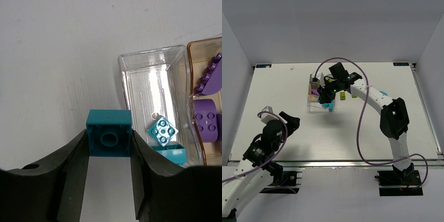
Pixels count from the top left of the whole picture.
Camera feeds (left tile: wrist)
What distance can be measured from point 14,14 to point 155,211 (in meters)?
0.36

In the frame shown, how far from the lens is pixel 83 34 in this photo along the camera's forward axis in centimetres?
28.8

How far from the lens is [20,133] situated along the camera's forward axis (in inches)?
11.92

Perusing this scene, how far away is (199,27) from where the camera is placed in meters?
0.26

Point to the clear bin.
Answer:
(149,83)

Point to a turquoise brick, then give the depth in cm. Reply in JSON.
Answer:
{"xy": [108, 125], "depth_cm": 13.2}

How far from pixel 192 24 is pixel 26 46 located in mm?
263

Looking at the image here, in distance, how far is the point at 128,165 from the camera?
0.910 feet

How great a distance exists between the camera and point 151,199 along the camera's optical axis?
0.186 ft

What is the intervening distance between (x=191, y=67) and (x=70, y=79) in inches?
7.08

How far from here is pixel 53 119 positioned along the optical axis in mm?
295

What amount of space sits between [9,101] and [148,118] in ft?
0.75

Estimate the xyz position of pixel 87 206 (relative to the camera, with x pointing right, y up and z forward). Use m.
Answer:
(-0.038, -0.153, 0.287)

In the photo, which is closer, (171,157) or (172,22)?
(171,157)

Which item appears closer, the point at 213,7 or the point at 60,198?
the point at 60,198

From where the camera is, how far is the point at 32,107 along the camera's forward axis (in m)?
0.30

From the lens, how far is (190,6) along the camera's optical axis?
10.42 inches

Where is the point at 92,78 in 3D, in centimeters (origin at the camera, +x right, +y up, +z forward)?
(-2.8, 5.0, 28.6)

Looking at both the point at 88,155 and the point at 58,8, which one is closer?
the point at 88,155
